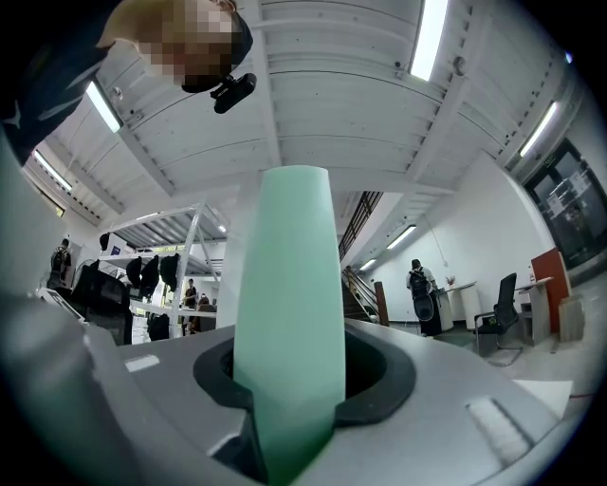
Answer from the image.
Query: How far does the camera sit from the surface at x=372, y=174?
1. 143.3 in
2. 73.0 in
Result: 2.
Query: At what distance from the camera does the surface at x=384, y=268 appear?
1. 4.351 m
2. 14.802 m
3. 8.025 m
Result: 1.
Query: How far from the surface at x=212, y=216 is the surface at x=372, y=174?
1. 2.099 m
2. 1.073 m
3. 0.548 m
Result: 1.
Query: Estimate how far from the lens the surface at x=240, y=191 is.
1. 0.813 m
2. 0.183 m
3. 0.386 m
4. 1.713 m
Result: 4.
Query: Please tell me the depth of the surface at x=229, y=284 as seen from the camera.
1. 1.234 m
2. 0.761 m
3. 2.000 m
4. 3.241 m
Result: 1.
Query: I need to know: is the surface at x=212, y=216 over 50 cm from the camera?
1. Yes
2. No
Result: 1.
